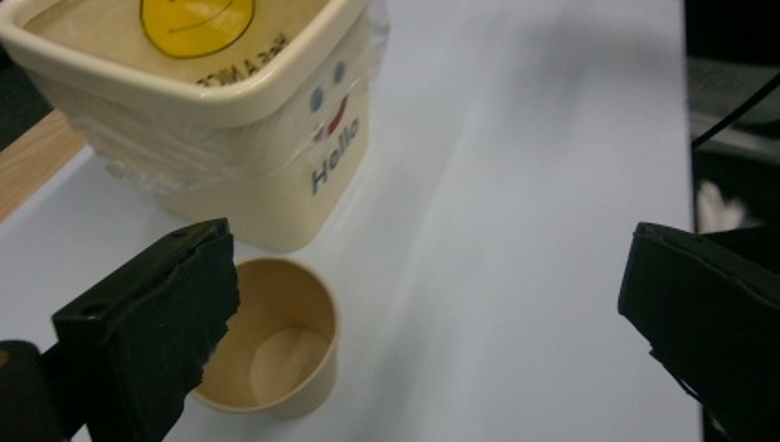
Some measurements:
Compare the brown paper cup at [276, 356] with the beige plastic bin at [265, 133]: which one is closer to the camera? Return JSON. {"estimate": "beige plastic bin"}
